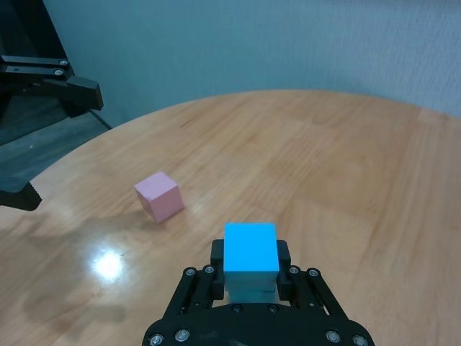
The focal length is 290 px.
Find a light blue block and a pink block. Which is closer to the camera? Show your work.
Light blue block: pixel (250, 243), depth ≈ 14.9 cm
Pink block: pixel (157, 191), depth ≈ 25.4 cm
Compare the depths: 14.9 < 25.4
Answer: light blue block
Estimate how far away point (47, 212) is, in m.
0.289
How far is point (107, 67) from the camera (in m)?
1.335
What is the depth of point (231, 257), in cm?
14.3
